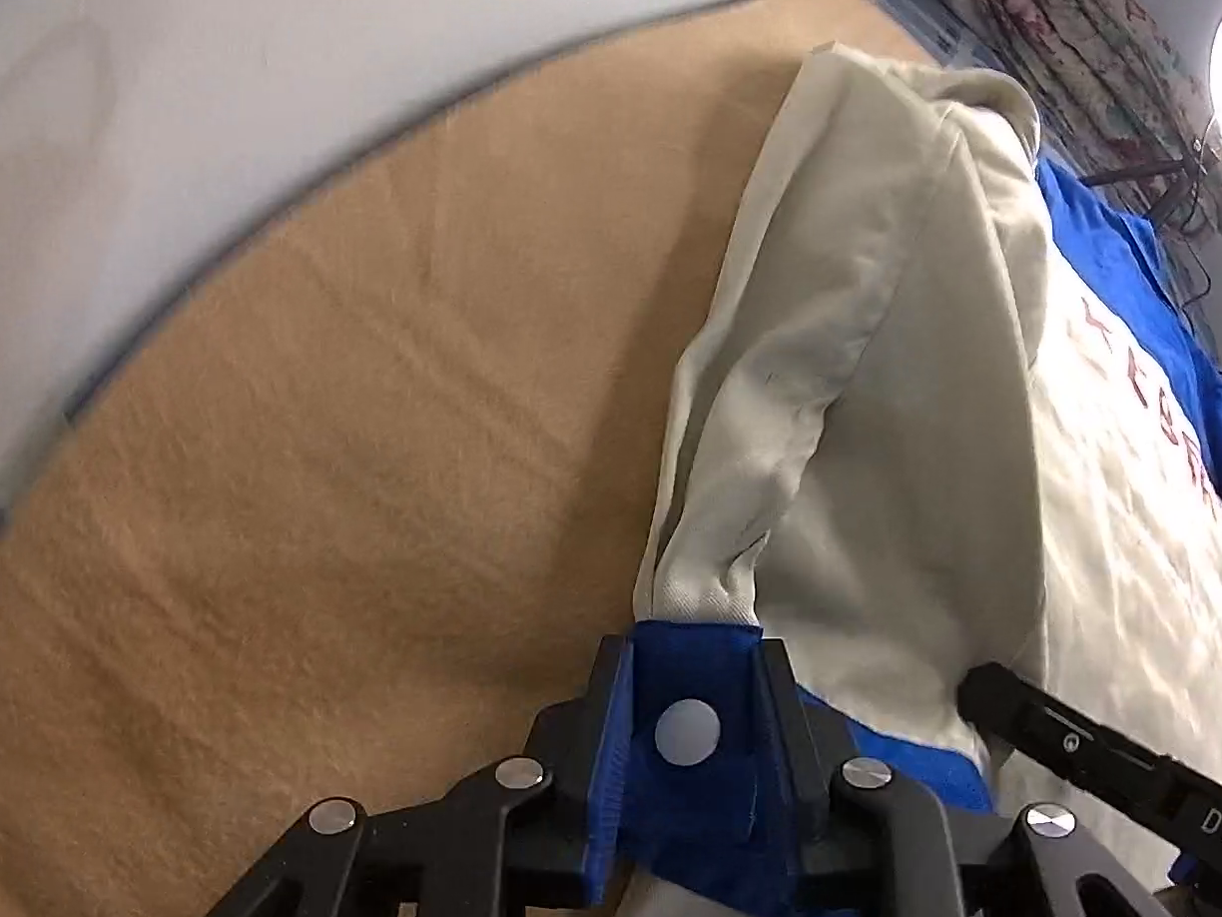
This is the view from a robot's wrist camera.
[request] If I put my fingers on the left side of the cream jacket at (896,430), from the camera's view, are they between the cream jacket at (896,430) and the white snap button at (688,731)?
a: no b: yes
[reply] b: yes
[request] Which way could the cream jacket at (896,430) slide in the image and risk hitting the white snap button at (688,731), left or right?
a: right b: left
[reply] b: left
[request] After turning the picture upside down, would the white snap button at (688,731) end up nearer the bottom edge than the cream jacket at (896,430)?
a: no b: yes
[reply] a: no
